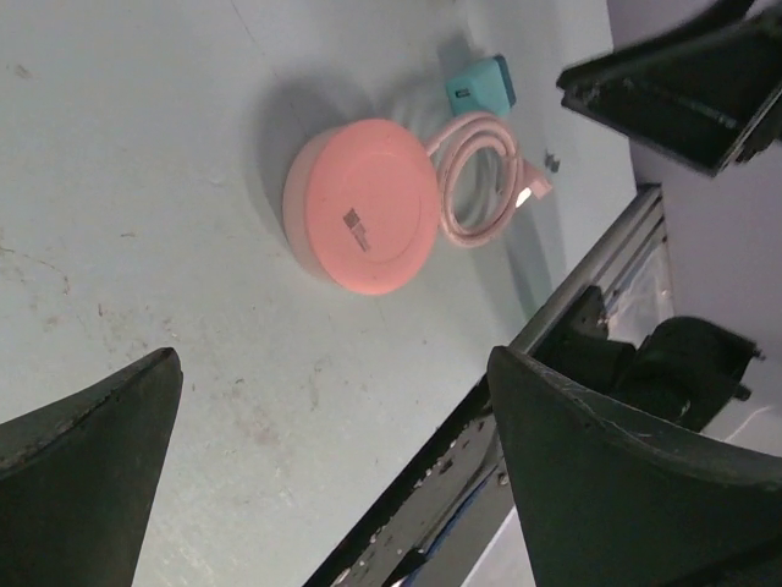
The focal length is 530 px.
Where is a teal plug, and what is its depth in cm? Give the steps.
Position in the image: (480, 91)
Edges: (450, 100), (511, 82)
Size in pixels = √((511 - 450)² + (100 - 82)²) = 64 px
Real size ≈ 4.9 cm
Distance from the camera = focal length · real size / size in pixels = 530 · 4.9 / 64 = 40.6 cm
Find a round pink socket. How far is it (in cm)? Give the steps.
Position in the image: (362, 188)
Edges: (361, 121), (361, 292)
Size in pixels = 292 - 121 = 171 px
Real size ≈ 9.6 cm
Distance from the camera = focal length · real size / size in pixels = 530 · 9.6 / 171 = 29.8 cm
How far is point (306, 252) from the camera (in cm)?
29.3
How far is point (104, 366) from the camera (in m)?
0.24
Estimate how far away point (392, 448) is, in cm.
37.9
